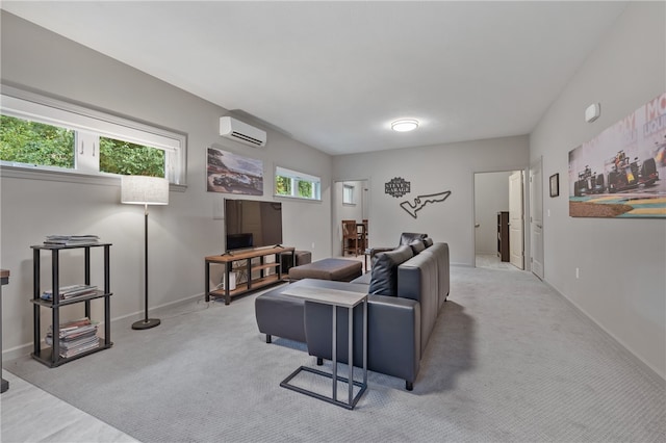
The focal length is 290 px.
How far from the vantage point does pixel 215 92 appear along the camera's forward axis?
359cm

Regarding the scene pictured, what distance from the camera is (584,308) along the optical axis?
9.66ft

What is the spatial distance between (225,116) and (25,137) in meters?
2.08

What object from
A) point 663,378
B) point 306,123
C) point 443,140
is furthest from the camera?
point 443,140

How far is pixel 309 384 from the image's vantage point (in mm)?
1848

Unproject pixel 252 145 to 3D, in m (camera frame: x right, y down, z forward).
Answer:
(-1.26, -1.19, 4.57)

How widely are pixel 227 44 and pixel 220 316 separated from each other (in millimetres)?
2671

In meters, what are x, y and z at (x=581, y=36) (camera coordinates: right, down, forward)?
(2.15, -1.60, 2.54)

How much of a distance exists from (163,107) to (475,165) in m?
5.45

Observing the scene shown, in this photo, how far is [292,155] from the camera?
5723 millimetres

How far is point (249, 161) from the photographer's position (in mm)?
4555

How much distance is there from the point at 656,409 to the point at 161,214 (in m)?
4.19

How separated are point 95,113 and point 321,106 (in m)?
2.54

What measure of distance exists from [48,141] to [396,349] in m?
3.23

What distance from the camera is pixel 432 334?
8.56 ft

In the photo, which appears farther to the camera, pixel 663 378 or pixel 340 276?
pixel 340 276

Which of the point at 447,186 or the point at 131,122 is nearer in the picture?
the point at 131,122

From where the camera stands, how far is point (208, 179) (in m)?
3.87

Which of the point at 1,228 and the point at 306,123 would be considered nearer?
the point at 1,228

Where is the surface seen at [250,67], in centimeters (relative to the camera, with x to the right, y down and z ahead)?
(-85, -159, 302)

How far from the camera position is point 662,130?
1742 mm

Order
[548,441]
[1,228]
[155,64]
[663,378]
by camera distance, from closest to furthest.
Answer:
[548,441]
[663,378]
[1,228]
[155,64]

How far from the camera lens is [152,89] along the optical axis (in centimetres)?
320
